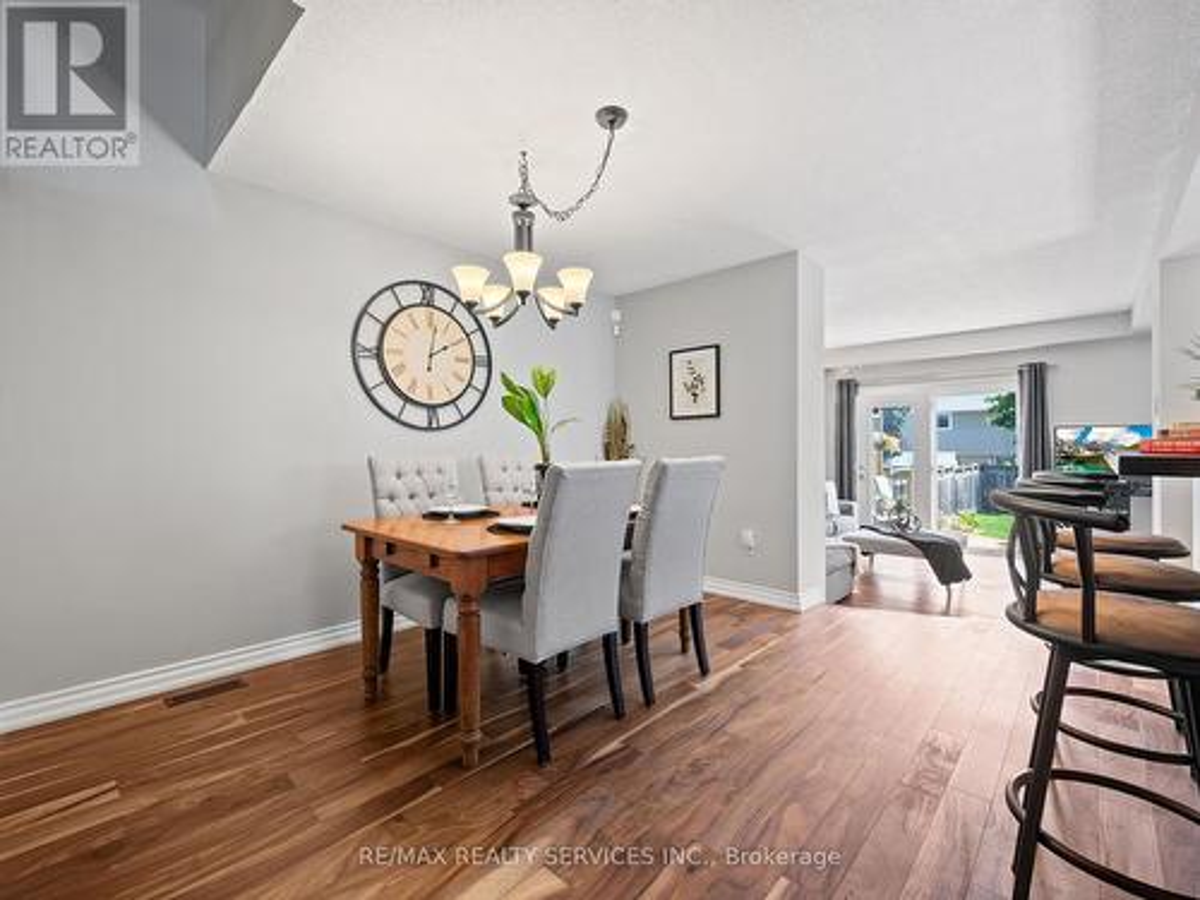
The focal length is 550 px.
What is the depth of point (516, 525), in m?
2.21
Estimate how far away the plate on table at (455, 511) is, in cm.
260.2
